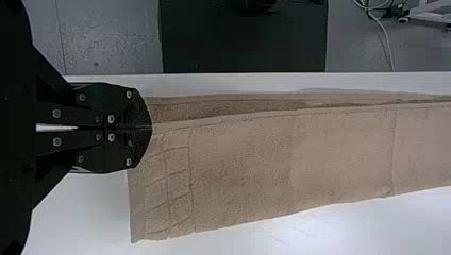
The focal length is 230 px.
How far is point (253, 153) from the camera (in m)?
0.31
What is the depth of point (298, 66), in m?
0.83
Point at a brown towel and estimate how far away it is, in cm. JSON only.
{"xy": [235, 168], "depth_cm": 30.8}
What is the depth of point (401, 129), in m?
0.39
